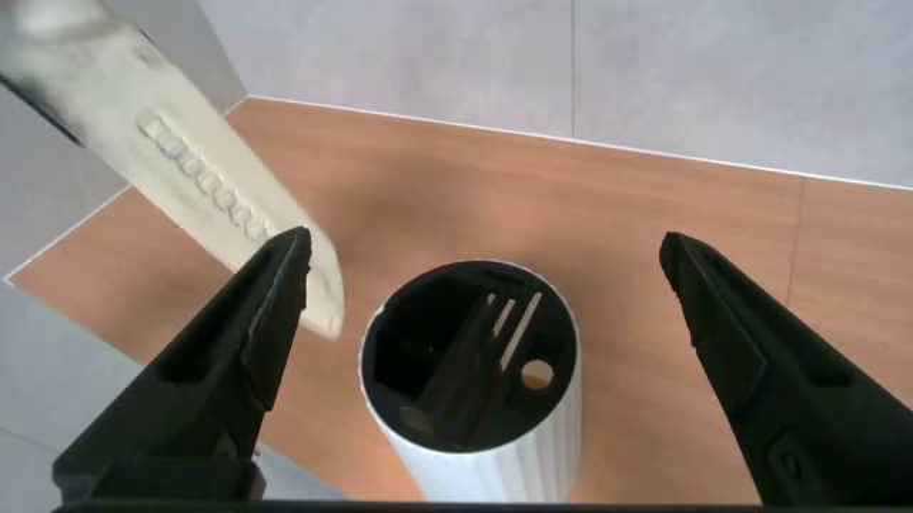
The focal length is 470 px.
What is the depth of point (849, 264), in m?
0.542
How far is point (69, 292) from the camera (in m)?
0.796
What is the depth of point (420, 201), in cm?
77.0
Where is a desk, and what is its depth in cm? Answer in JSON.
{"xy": [642, 185], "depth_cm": 67.3}
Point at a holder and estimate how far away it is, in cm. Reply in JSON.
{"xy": [478, 442], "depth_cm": 27.5}
